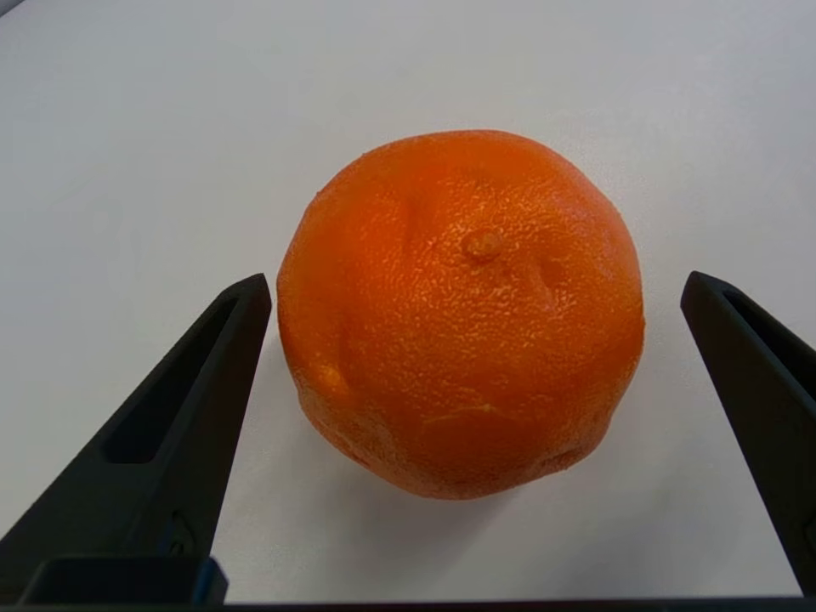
[request] What's the actual width across the orange? Tell me briefly.
[reply] Roughly 6.5 centimeters.
[request] Estimate the distance between the camera and the orange. Tell me briefly.
[reply] It's about 8.5 centimeters away.
